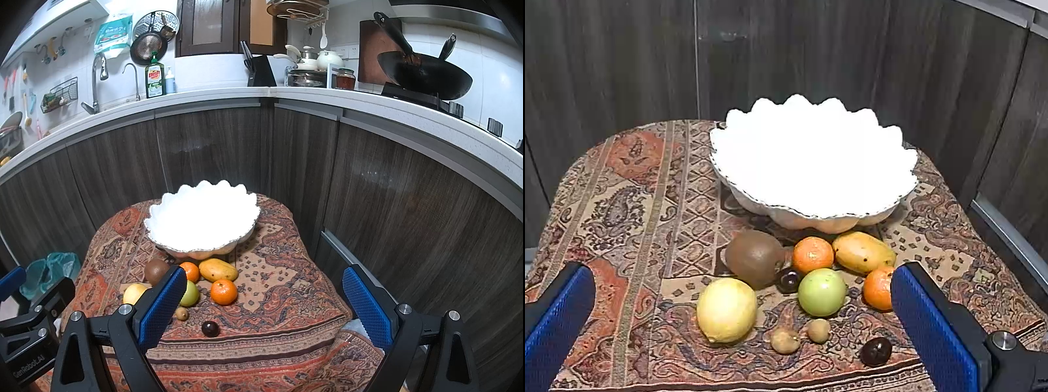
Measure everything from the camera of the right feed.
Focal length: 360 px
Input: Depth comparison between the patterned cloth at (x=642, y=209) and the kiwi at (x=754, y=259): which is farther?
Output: patterned cloth
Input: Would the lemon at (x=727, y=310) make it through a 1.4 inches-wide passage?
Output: no
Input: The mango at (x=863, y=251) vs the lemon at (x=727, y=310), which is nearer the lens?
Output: lemon
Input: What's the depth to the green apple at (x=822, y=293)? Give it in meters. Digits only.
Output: 0.321
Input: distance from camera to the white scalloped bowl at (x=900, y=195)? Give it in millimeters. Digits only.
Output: 408
